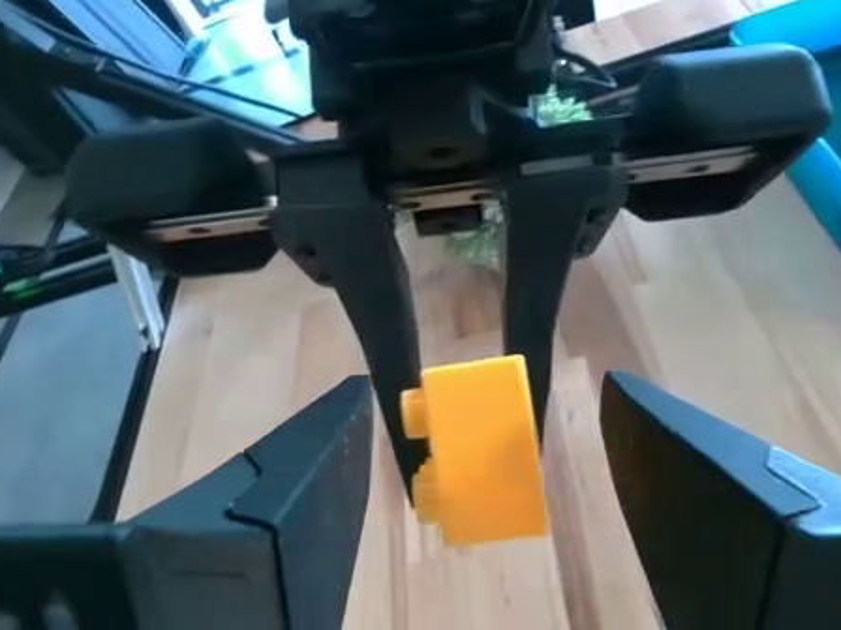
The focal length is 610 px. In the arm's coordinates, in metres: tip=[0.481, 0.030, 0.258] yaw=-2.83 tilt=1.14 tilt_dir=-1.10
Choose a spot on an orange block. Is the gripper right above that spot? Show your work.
Orange block: at (468, 411)
Spot straight below the gripper: (499, 411)
Offset right in the image: about -0.005 m
Offset up in the image: about 0.001 m
Image right, in the arm's axes = (cos(yaw), sin(yaw)) = (cos(-2.83), sin(-2.83)) = (-0.952, -0.307)
Image up, in the arm's axes = (-sin(yaw), cos(yaw)) = (0.307, -0.952)
Move = offset right * image right + offset up * image up = -0.005 * (-0.952, -0.307) + 0.001 * (0.307, -0.952) = (0.005, 0.001) m
Target = tip + move = (0.481, 0.030) + (0.005, 0.001) = (0.486, 0.031) m
Distance to move = sqrt(0.005^2 + 0.001^2) = 0.005 m
Lined up (within 0.02 m)? 0.005 < 0.02, so yes
